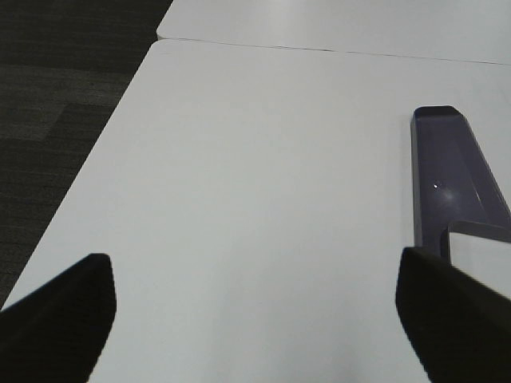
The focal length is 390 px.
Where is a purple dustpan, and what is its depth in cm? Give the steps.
Location: (451, 179)
Opposite edges: (414, 180), (494, 177)
Apparent span = √((494 − 414)² + (180 − 177)²) = 80 px
Physical span ≈ 10.0 cm
Distance from the camera = focal length × physical span / apparent span = 390 × 10.0 / 80 = 48.8 cm
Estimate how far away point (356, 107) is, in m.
0.583
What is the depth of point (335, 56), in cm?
67.4
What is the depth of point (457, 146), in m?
0.527
